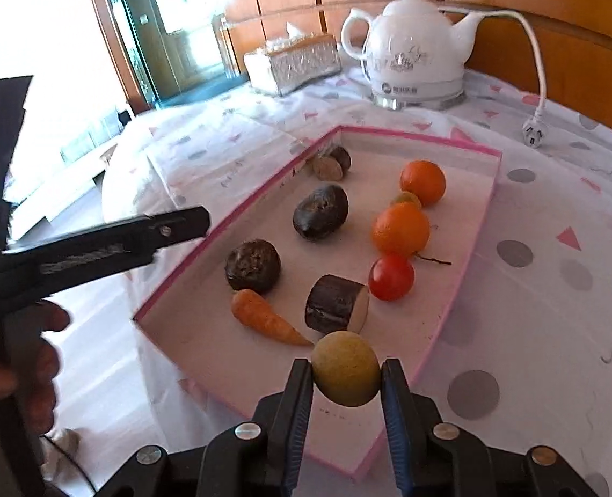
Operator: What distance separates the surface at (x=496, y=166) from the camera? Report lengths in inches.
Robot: Roughly 10.1in.
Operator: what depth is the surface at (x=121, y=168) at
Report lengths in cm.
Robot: 55.8cm from the camera.
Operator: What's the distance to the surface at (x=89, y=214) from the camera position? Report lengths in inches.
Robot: It's about 70.6in away.
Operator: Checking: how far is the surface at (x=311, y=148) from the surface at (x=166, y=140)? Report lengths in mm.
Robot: Looks like 389mm.
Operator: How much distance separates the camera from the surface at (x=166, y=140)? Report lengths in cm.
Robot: 58.4cm or so.
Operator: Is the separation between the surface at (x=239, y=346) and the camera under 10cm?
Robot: No
